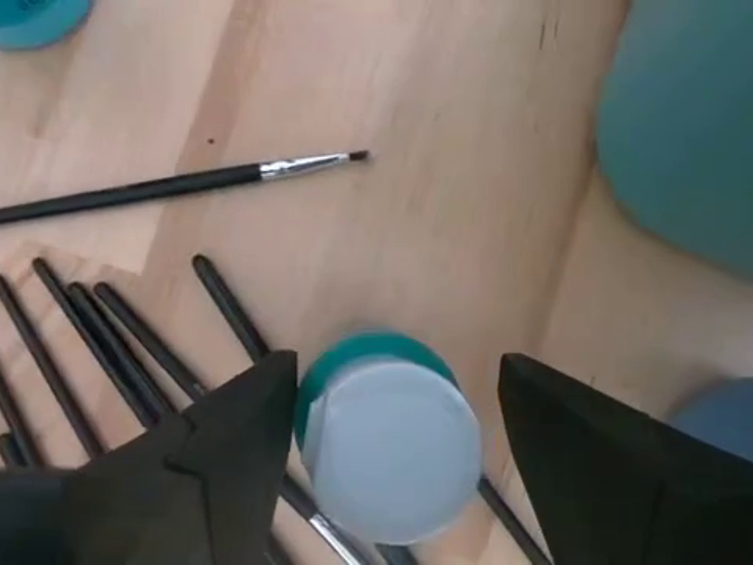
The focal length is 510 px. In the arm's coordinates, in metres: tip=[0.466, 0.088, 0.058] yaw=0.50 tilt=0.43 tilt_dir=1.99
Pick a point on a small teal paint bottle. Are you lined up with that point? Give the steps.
Small teal paint bottle: at (388, 437)
Going straight down, the gripper lands at: (409, 372)
Offset right in the image ≈ -0.008 m
Offset up in the image ≈ -0.006 m
Image right, in the arm's axes = (cos(yaw), sin(yaw)) = (cos(0.50), sin(0.50)) = (0.878, 0.479)
Image up, in the arm's axes = (-sin(yaw), cos(yaw)) = (-0.479, 0.878)
Move = offset right × image right + offset up × image up = -0.008 × (0.878, 0.479) + (-0.006) × (-0.479, 0.878) = (-0.004, -0.009) m
Target = tip + move = (0.466, 0.088) + (-0.004, -0.009) = (0.462, 0.079) m
Length of the move = √((-0.004)² + (-0.009)²) = 0.010 m
Lined up (within 0.02 m)? 0.010 < 0.02, so yes
